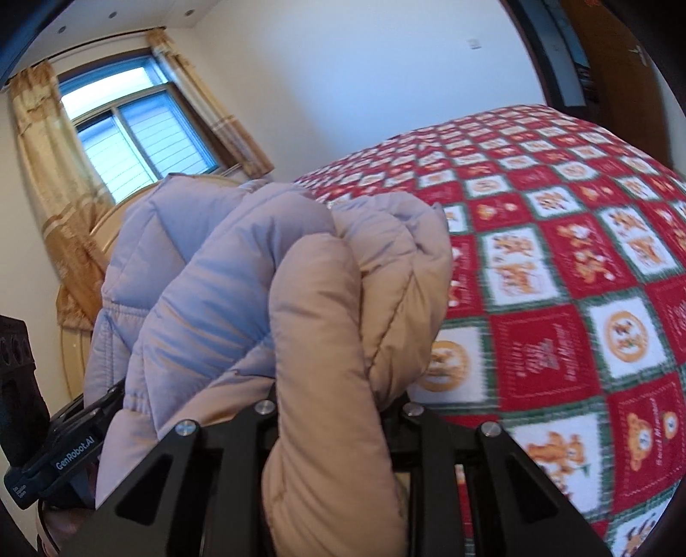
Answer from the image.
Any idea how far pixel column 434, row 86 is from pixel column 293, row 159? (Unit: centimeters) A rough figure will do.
138 centimeters
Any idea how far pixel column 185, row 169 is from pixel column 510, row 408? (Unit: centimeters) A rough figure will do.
214 centimeters
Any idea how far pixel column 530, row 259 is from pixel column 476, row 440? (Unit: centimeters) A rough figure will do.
27 centimeters
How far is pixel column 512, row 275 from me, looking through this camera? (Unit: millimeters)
240 millimeters
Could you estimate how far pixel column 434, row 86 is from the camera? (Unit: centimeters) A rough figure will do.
145 centimeters
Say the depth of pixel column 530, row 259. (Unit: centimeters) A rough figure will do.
24 centimeters
